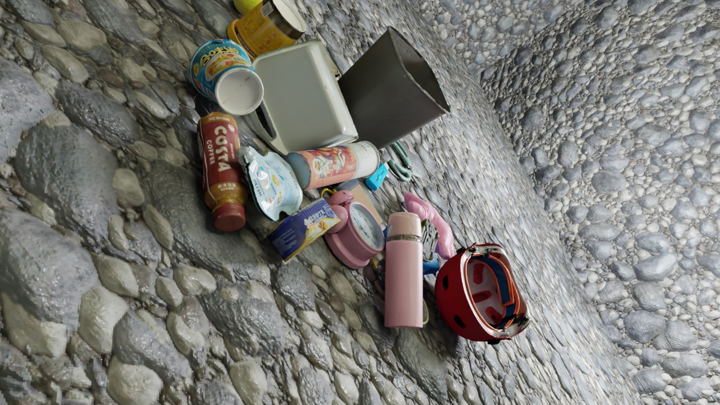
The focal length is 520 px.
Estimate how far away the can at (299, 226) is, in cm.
77.9
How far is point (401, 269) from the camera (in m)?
0.876
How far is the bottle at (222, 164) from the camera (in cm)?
70.5
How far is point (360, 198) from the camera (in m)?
0.994
